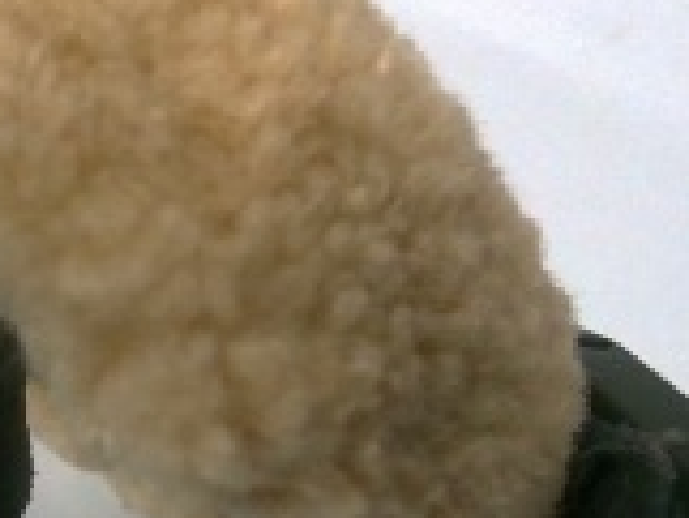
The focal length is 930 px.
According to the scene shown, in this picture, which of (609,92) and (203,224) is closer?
(203,224)

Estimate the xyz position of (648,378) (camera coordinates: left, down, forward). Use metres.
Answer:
(-0.026, 0.011, 0.088)

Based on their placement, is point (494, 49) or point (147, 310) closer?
point (147, 310)

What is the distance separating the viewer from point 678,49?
251mm

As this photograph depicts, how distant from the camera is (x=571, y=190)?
0.213 metres

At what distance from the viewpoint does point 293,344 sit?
48mm

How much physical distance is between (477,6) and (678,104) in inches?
2.19

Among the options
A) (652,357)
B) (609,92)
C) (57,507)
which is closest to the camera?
(57,507)

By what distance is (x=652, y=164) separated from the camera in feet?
0.725

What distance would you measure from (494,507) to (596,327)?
0.422 ft

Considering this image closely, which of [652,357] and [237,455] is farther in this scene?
[652,357]

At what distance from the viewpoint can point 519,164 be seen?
217 millimetres

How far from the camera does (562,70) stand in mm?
241

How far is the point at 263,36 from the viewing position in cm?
4.9

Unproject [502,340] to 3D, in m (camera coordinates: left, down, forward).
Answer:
(-0.009, 0.005, 0.059)

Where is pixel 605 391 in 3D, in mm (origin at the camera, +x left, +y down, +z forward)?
(-22, 12, 84)

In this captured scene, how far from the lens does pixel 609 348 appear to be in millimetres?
96

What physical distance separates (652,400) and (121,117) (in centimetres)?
5.6

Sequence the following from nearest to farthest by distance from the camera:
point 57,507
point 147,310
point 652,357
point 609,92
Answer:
point 147,310 < point 57,507 < point 652,357 < point 609,92

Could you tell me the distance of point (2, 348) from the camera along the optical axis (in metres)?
0.086

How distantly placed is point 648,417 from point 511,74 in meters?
0.169

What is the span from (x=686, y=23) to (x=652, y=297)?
0.095 meters
